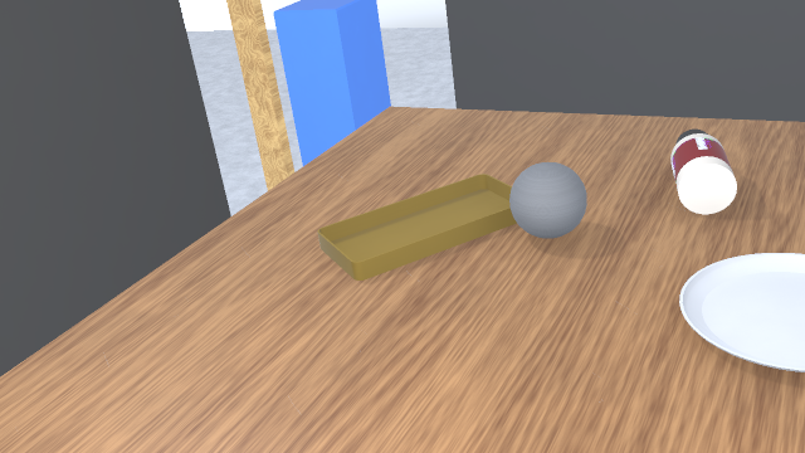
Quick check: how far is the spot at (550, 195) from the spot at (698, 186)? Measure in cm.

12.5 cm

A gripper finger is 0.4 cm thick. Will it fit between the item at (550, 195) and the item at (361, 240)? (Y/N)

Y

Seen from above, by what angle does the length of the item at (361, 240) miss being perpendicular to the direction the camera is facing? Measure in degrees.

28°

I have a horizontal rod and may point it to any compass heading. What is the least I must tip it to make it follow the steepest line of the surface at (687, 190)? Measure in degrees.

90°

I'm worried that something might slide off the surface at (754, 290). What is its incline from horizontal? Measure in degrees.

0°

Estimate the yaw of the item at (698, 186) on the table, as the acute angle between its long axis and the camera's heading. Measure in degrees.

15°

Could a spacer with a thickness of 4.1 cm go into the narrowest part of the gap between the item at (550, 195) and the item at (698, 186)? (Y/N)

Y

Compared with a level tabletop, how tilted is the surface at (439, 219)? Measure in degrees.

0°

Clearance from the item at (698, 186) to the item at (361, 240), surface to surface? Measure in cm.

11.5 cm

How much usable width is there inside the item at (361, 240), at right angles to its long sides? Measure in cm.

7.5 cm

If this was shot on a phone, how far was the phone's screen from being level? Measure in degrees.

64°

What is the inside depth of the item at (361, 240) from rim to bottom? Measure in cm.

1.4 cm

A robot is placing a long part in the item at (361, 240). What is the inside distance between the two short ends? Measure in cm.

16.5 cm

